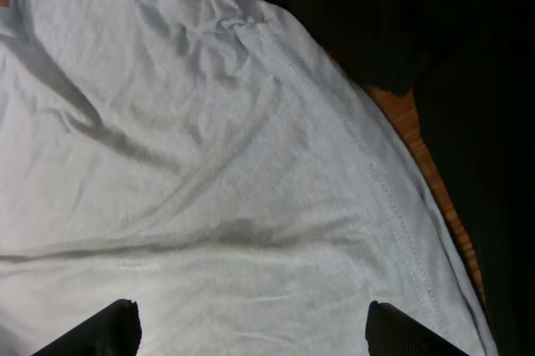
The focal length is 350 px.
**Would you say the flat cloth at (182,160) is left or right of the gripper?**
Left.

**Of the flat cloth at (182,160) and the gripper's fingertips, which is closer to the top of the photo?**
The flat cloth at (182,160).

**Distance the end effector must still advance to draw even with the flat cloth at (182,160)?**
Around 16.3 cm.

